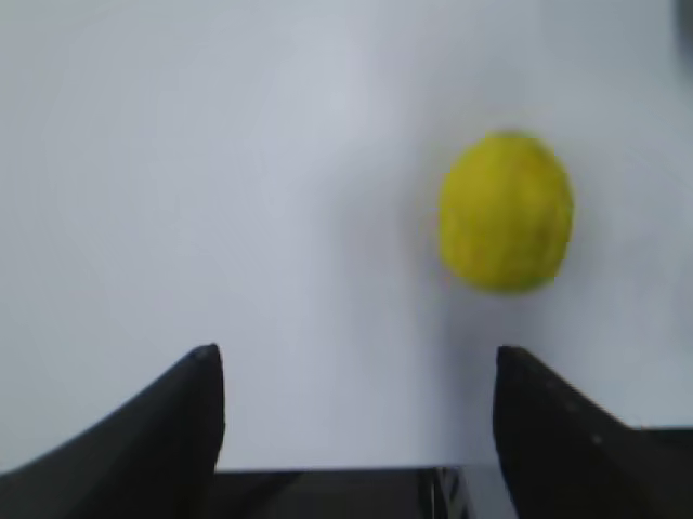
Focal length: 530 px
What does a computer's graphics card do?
It produces the images that are shown on the screen.
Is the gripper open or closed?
The gripper is open.
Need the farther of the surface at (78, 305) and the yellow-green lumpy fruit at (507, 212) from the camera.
The surface at (78, 305).
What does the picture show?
A blurry view of a lumpy yellow object on a pale surface, with two dark gripper fingers at the bottom edge.
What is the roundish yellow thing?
A blurry, lumpy yellow object, maybe a fruit
